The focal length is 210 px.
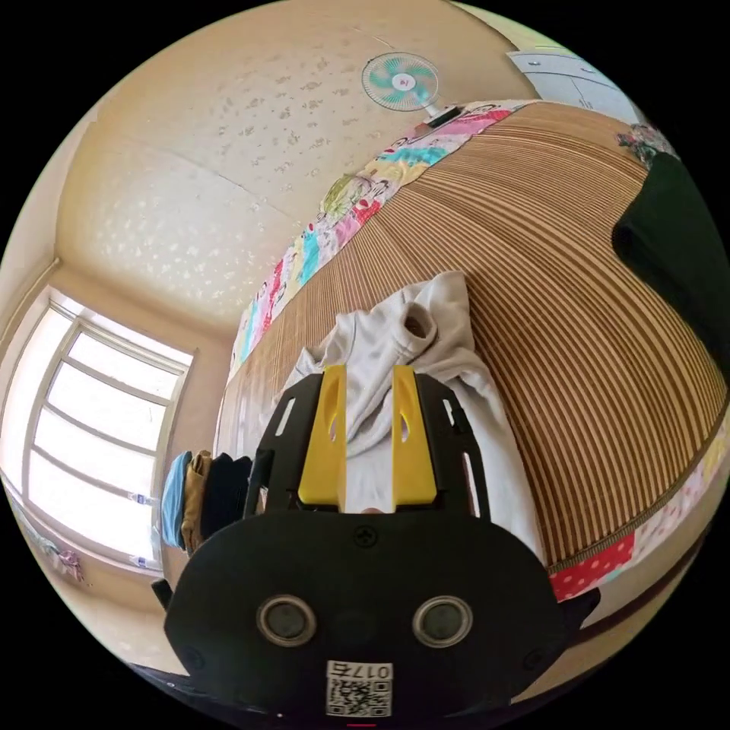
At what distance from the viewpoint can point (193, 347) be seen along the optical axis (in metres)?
1.576

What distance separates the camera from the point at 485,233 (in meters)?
0.271

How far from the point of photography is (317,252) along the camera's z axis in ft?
2.792

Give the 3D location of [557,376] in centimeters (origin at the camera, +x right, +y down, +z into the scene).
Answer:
(19.1, 0.2, 16.4)

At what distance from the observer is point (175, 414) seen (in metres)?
1.287

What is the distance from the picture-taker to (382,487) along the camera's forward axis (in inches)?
10.04

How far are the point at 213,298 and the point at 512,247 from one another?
199.7cm

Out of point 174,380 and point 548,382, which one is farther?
point 174,380

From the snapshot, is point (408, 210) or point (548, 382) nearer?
point (548, 382)

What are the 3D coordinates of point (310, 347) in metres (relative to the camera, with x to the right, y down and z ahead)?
(-0.141, -0.066, 0.523)

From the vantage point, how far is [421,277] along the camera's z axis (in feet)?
1.118

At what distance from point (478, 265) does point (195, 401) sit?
2.023m

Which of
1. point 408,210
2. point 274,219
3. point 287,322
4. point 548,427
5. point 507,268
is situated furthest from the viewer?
point 274,219

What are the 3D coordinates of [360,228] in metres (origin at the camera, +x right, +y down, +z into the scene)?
(-0.020, -0.478, 0.616)

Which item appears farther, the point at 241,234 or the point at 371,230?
the point at 241,234

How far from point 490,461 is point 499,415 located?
4.6 cm

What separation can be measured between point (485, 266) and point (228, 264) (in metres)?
1.715

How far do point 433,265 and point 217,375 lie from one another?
6.506 ft

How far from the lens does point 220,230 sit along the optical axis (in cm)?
107.6

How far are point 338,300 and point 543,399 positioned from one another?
19.12 inches

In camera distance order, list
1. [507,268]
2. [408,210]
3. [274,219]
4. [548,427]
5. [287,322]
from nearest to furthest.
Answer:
[548,427]
[507,268]
[408,210]
[287,322]
[274,219]

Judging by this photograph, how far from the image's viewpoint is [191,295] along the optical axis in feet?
4.537

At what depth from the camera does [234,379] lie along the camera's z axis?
3.570 ft
